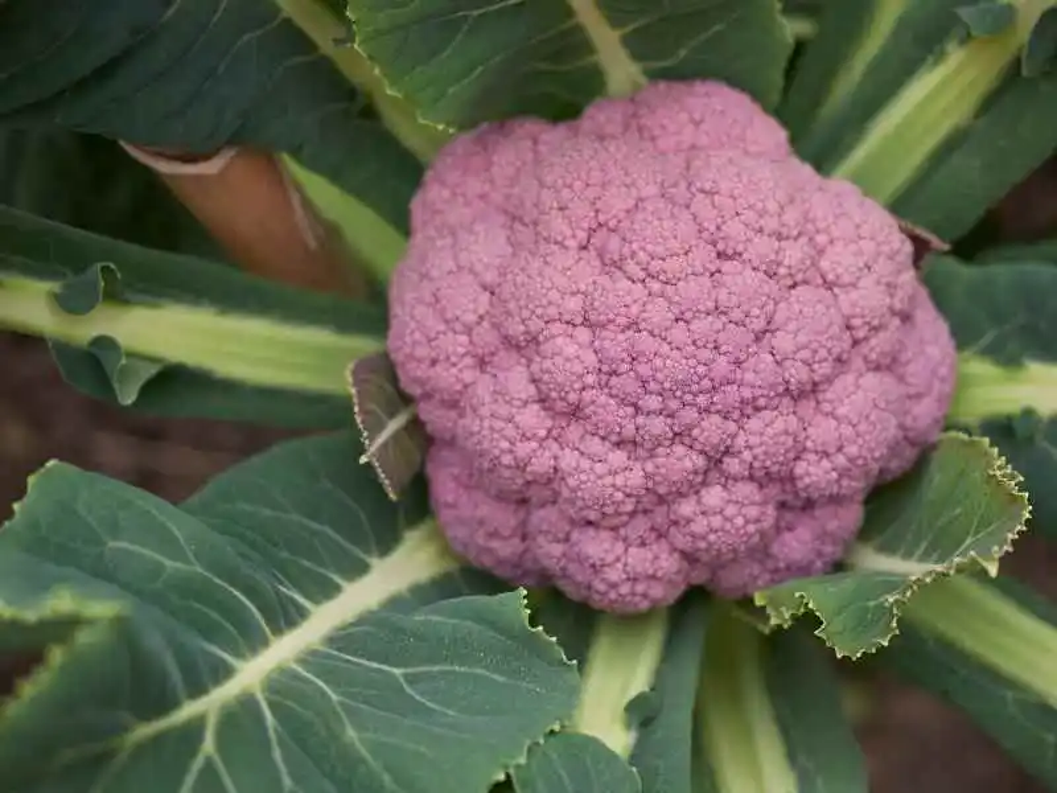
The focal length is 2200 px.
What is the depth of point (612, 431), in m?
0.599
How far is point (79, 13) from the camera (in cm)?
60.1
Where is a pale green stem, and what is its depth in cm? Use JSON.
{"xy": [619, 674], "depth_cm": 62.8}
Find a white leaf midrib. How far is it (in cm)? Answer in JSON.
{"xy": [317, 625], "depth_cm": 57.7}
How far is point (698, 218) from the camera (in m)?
0.596
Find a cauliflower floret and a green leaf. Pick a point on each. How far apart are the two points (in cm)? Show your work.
Cauliflower floret: pixel (658, 348), depth: about 59.1 cm
Green leaf: pixel (909, 545), depth: about 60.2 cm
Offset in the image plane: about 8.8 cm
Depth offset = 60.2 - 59.1 = 1.1 cm
Total distance = sqrt(offset in the image plane^2 + depth offset^2) = sqrt(8.8^2 + 1.1^2) = 8.9 cm
